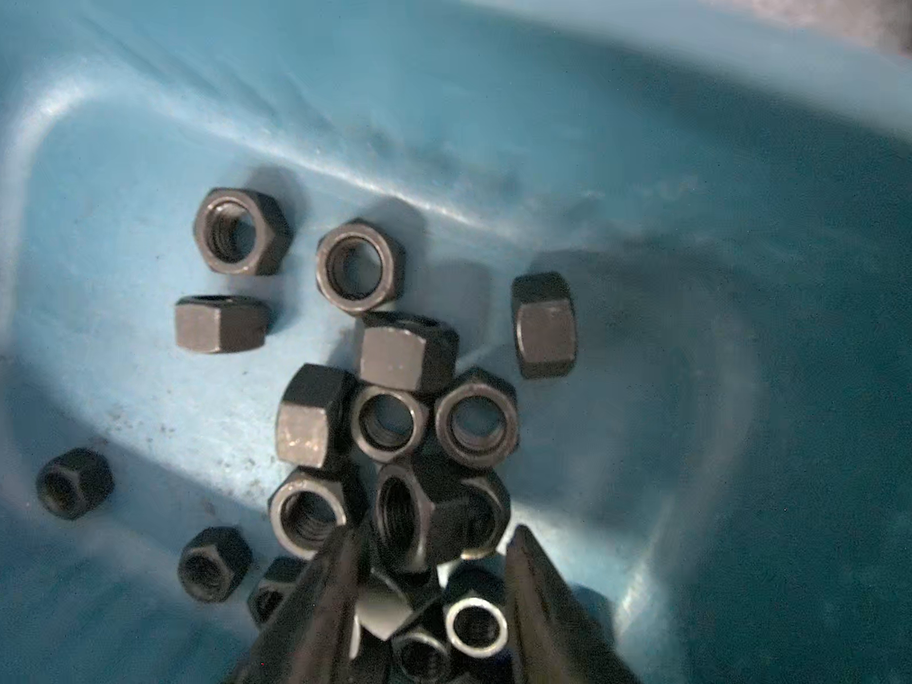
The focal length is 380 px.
Should someone push the neighbour nut at pixel (220, 324) leftward, as the camera sees it, to bring it within the gripper's reach? No.
For a narrow frame that holds only half the photo, right or left, which half should go in so the neighbour nut at pixel (220, 324) is excluded? Right.
